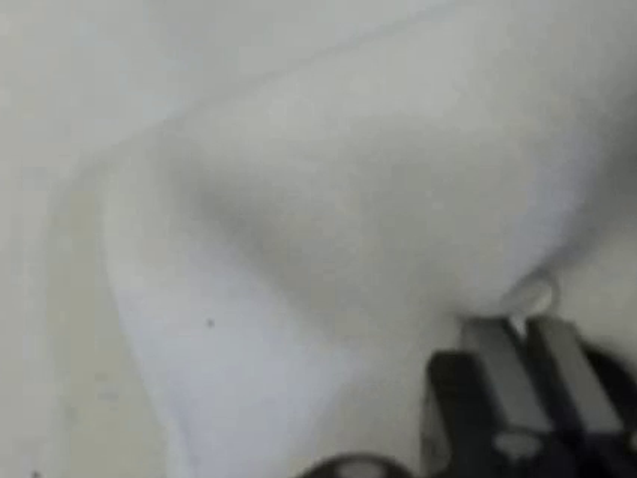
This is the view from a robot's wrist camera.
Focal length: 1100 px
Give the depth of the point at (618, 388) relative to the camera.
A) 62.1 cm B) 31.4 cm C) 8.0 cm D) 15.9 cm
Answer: D)
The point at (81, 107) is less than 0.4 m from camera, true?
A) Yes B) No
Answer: A)
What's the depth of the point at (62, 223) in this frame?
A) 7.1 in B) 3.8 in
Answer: A)
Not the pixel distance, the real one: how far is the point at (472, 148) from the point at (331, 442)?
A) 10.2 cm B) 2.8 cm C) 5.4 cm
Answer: C)
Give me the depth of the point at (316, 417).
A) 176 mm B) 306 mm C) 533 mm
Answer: A)
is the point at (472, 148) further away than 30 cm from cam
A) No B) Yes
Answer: A)
